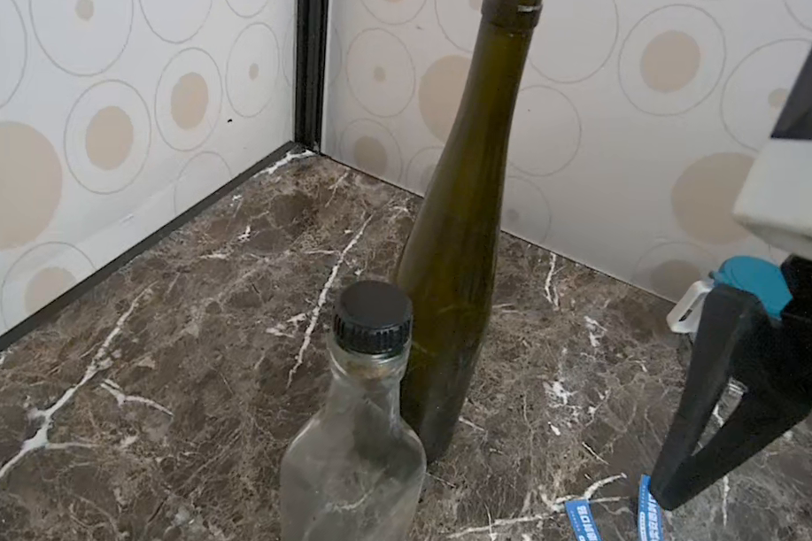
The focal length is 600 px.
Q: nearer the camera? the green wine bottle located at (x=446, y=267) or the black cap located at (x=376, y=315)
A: the black cap
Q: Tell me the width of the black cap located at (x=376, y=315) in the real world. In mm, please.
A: around 27 mm
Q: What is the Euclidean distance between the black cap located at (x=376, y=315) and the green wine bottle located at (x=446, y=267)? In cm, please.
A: around 17.2 cm
